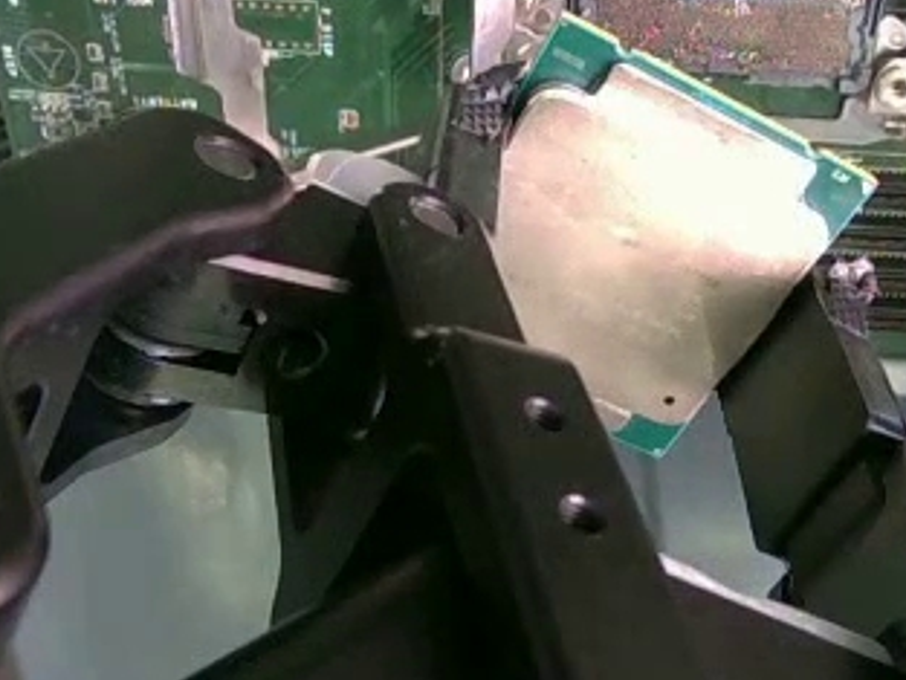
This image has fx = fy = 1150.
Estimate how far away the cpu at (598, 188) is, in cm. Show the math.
Actual size: about 4.4 cm
Edge pixels: (508, 115), (765, 322)
Size in pixels = sqrt((765 - 508)^2 + (322 - 115)^2) = 330 px
Distance = focal length * actual size / size in pixels = 1150 * 4.4 / 330 = 15.3 cm
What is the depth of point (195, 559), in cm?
20.4
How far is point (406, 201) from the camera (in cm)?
12.2
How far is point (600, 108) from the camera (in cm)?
13.9
